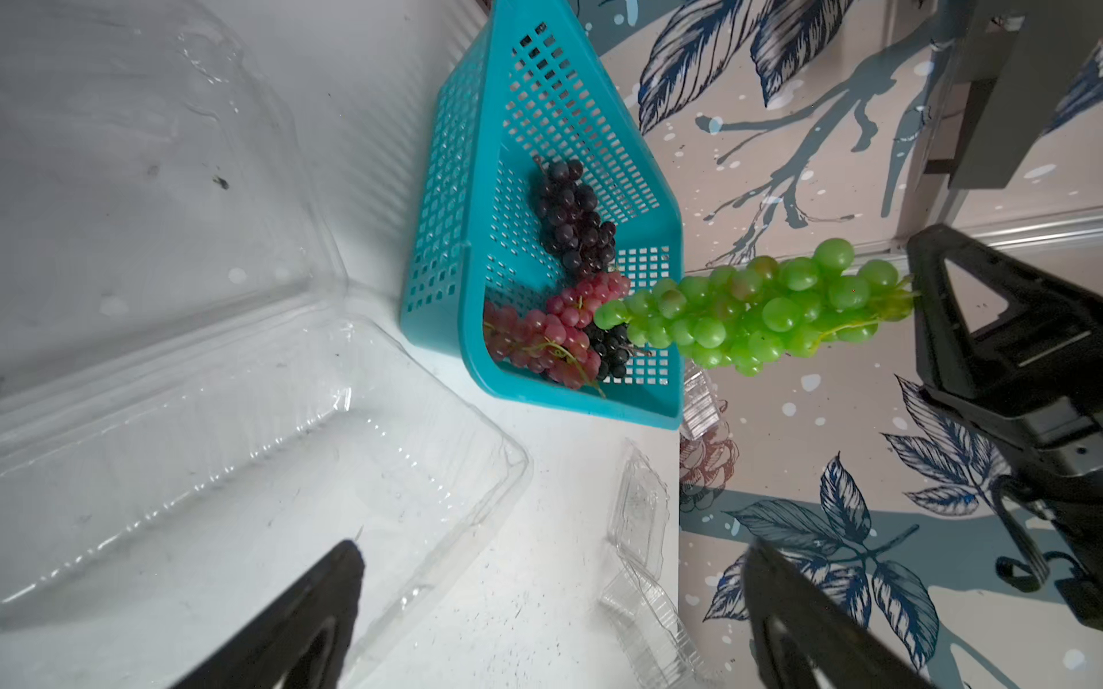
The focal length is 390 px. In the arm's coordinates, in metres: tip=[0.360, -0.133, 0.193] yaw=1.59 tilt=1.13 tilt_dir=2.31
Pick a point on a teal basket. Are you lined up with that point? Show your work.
Teal basket: at (530, 104)
Spot straight below the gripper: (243, 484)
Offset right in the image ≈ 0.153 m
Offset up in the image ≈ 0.271 m
Image right, in the arm's axes = (cos(yaw), sin(yaw)) = (cos(1.59), sin(1.59)) = (-0.019, 1.000)
Image up, in the arm's axes = (-sin(yaw), cos(yaw)) = (-1.000, -0.019)
Move = offset right × image right + offset up × image up = 0.153 × (-0.019, 1.000) + 0.271 × (-1.000, -0.019) = (-0.274, 0.148) m
Target = tip + move = (0.360, -0.133) + (-0.274, 0.148) = (0.086, 0.015) m
Length of the move = √((-0.274)² + 0.148²) = 0.311 m
Lined up (within 0.02 m)? 0.311 ≥ 0.02, so no
